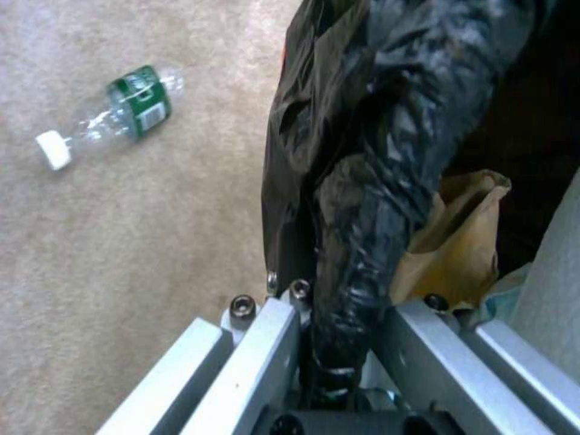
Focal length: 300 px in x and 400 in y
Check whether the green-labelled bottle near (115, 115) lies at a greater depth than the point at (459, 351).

Yes.

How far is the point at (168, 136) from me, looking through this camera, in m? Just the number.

0.44

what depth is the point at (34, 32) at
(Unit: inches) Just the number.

15

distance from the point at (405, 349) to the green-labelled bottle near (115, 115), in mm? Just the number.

396

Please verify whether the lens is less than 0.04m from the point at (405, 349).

No.

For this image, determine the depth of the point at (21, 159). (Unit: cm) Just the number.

34

